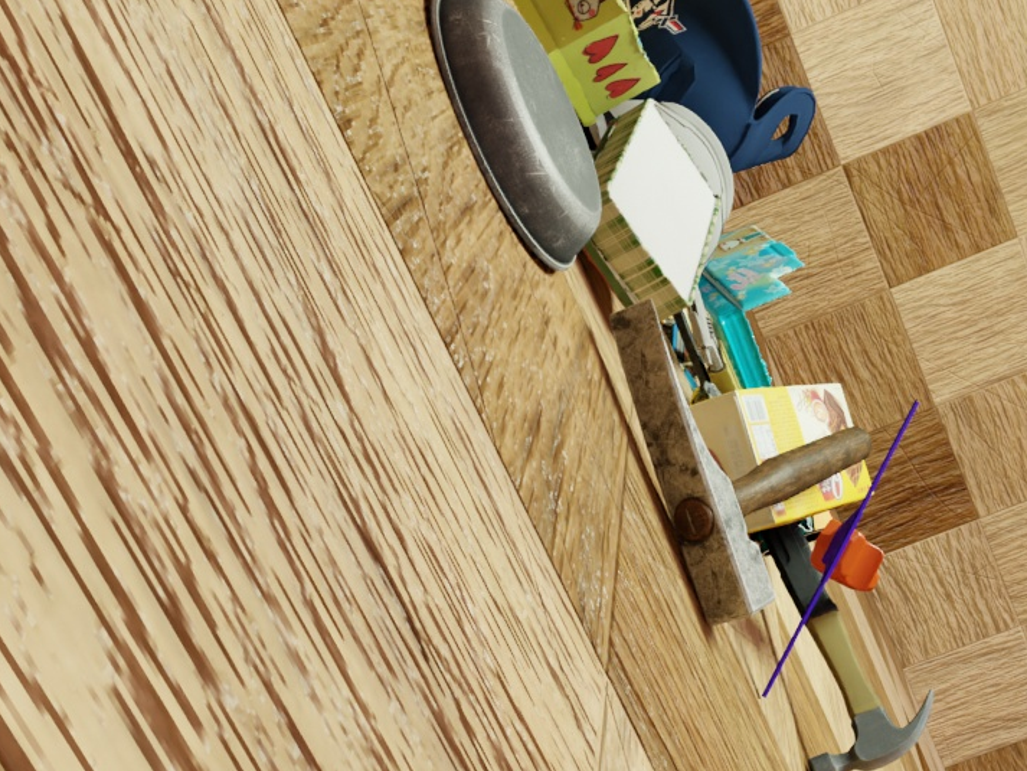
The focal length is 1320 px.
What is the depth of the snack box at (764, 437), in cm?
111.6
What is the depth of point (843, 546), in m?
1.040
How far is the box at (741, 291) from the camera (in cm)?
139.3
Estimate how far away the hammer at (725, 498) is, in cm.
99.2
